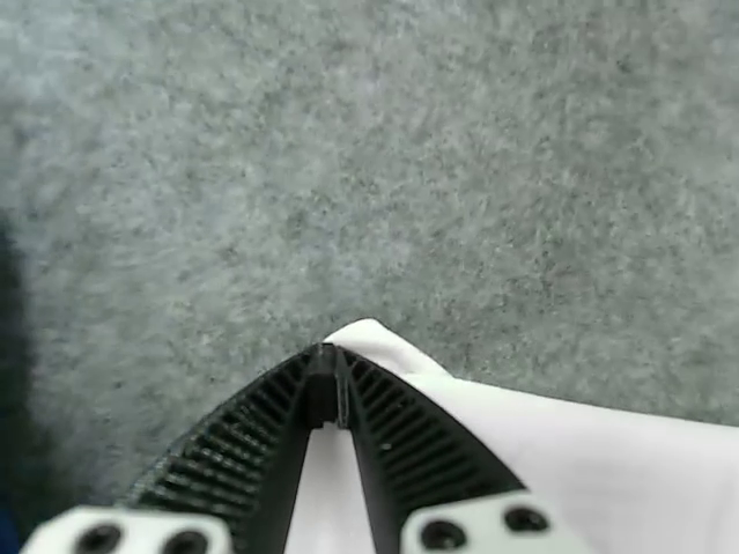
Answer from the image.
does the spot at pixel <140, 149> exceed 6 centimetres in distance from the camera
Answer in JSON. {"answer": true}
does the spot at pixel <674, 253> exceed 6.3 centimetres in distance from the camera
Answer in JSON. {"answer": true}
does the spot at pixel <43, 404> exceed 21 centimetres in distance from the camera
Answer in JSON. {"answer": false}
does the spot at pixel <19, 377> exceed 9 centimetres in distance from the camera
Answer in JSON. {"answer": true}
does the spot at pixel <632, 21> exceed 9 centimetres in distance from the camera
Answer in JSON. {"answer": true}
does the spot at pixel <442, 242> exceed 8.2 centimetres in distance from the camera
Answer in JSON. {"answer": true}
